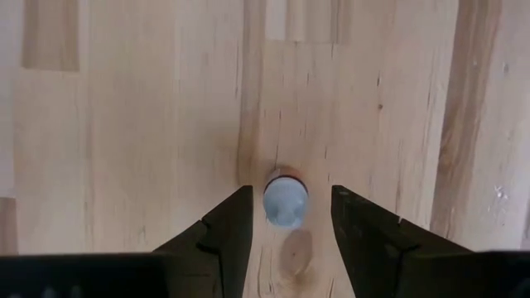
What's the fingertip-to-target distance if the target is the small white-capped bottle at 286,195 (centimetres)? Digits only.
1.2

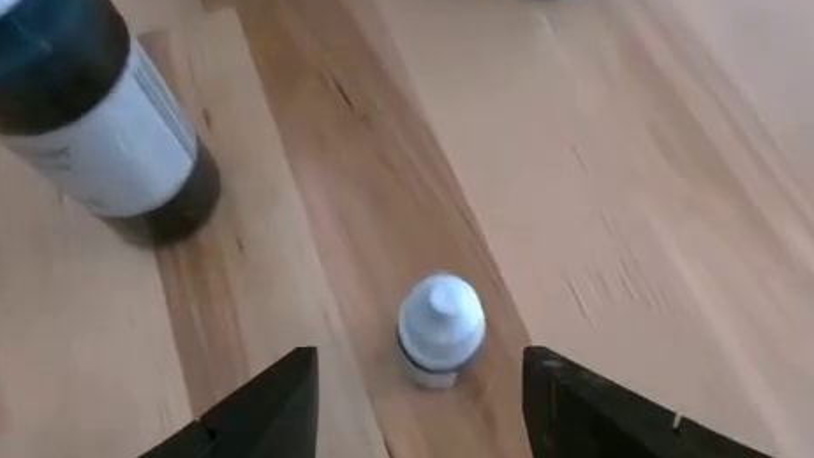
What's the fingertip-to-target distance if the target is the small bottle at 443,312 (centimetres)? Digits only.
1.1

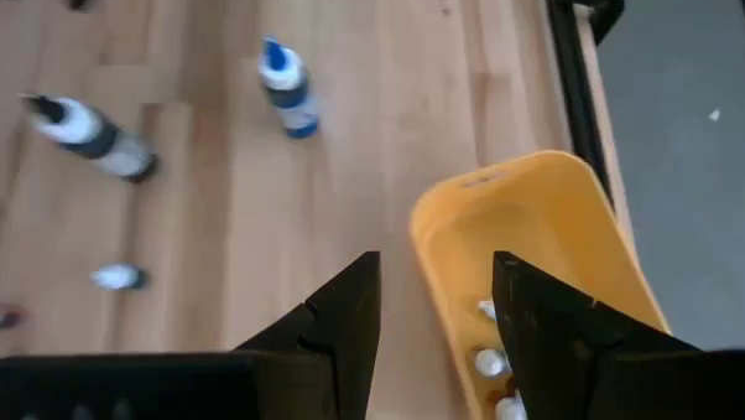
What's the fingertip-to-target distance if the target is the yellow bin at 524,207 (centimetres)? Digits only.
27.1

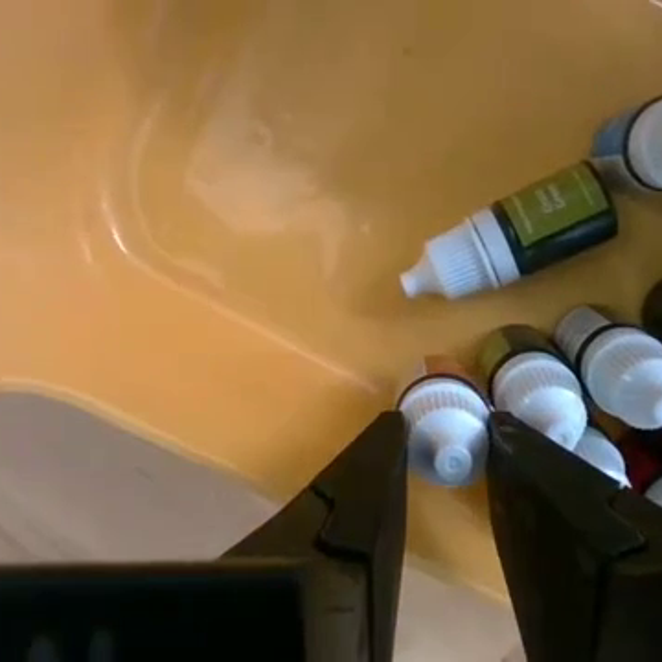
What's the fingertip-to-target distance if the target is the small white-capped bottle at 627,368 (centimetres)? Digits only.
3.6

